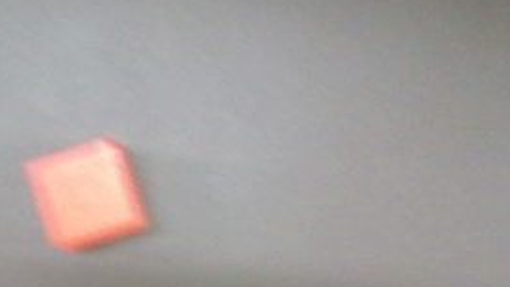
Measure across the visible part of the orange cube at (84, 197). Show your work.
Real size ~ 5.7 cm
Opposite edges: (39, 212), (136, 180)
Apparent size = sqrt((136 - 39)**2 + (212 - 180)**2) = 102 px
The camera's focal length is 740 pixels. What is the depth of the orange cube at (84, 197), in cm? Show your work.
Distance = focal length * real size / apparent size = 740 * 5.7 / 102 = 41.4 cm
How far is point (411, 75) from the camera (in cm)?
45.0
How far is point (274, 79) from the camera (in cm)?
44.8
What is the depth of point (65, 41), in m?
0.44
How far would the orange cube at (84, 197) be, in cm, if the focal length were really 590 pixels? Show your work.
Distance = focal length * real size / apparent size = 590 * 5.7 / 102 = 33.0 cm
